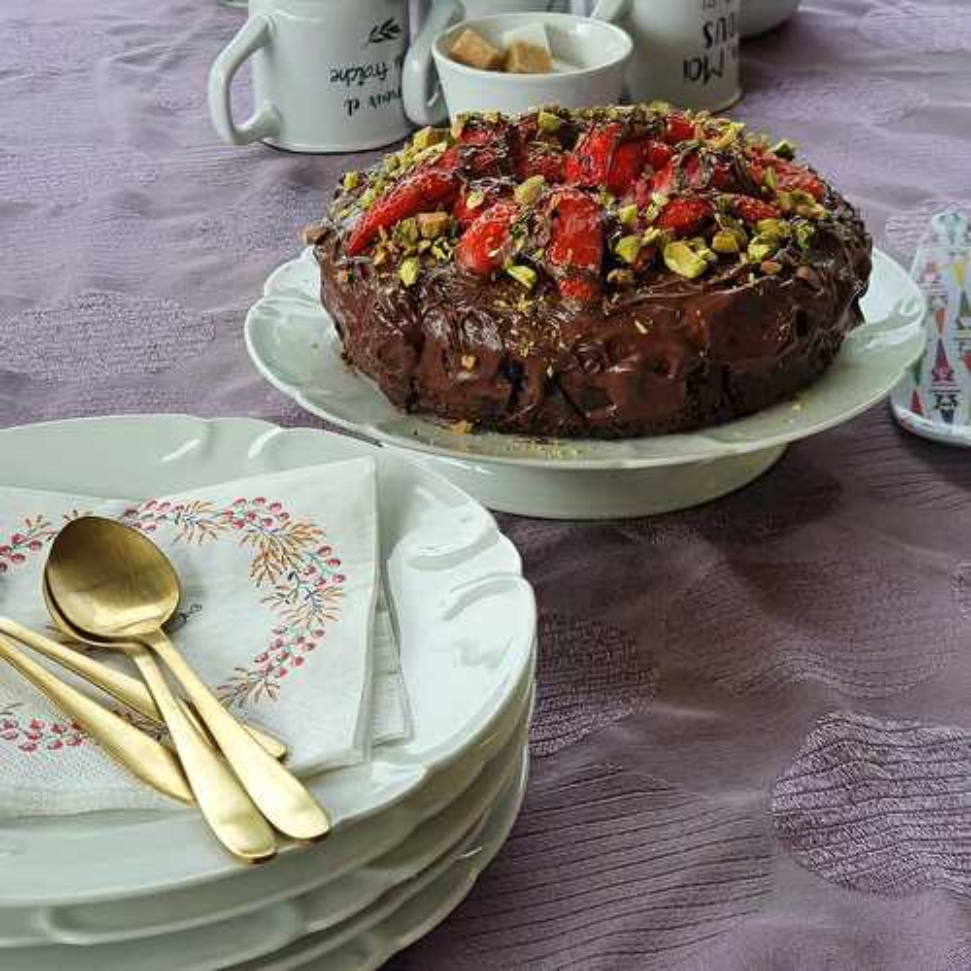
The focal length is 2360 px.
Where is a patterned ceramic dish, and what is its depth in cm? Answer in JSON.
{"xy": [585, 461], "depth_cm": 92.9}
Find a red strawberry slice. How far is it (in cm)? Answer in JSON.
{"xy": [575, 243], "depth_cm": 93.8}
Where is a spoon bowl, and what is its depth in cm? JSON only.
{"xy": [111, 579], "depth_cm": 82.2}
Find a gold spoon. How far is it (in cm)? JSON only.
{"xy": [181, 731], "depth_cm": 74.6}
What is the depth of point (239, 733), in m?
0.743
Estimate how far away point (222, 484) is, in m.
0.874
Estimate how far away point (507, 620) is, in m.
0.790
